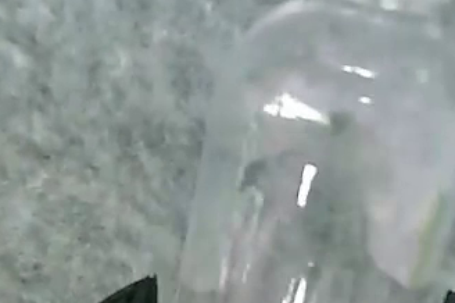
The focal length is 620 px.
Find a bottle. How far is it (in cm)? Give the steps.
Position in the image: (340, 145)
Edge pixels: (195, 188), (446, 245)
Size in the image = sqrt((446 - 195)**2 + (245 - 188)**2) = 257 px
Physical size ~ 5.4 cm
Distance from the camera = focal length * physical size / size in the image = 620 * 5.4 / 257 = 13.0 cm
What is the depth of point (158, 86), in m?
0.115
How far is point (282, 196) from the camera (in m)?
0.125
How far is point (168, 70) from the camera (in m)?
0.114
